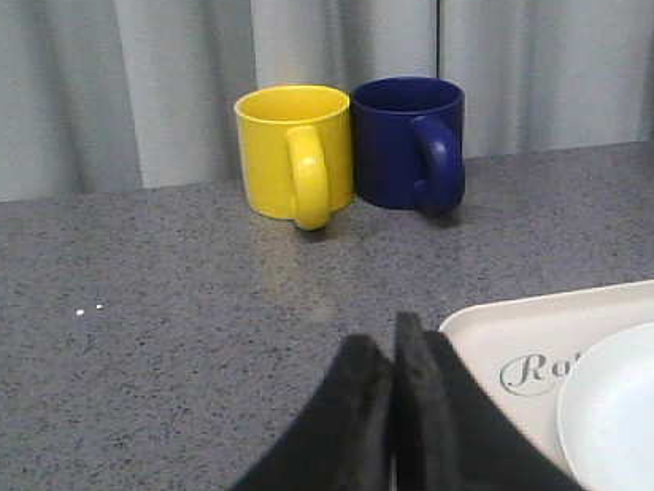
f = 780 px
Please tell me the depth of the spot at <235, 158> as seen from the camera. Measure in mm.
Answer:
Roughly 692 mm.
How far does the spot at <126, 96> lie from the point of view of this shot? Measure in mm.
Answer:
About 660 mm from the camera.
Give me the depth of the spot at <338, 228>. Measure in mm.
Answer:
The spot at <338, 228> sits about 585 mm away.
